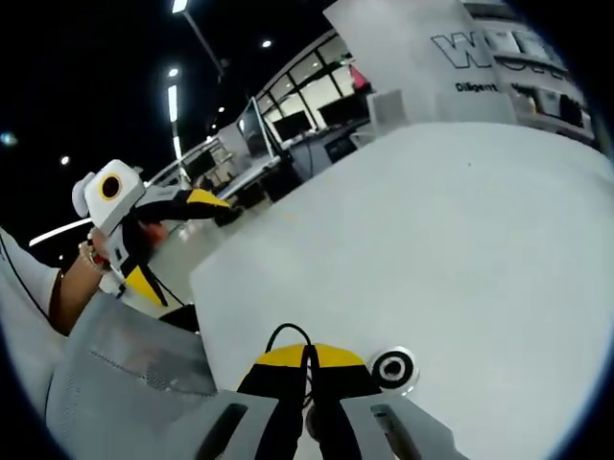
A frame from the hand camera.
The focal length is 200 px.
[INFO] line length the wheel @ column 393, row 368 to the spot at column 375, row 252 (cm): 16.0
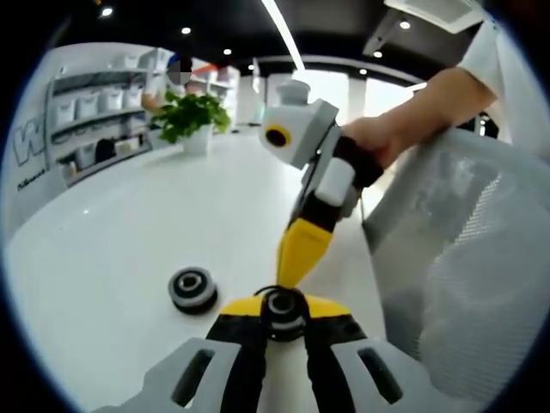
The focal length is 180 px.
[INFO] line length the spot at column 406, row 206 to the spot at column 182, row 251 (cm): 28.7
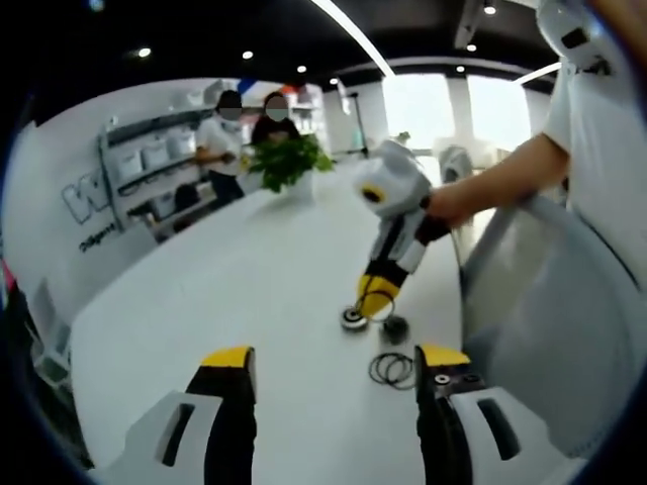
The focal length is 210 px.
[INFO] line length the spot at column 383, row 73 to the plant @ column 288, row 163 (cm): 499.3
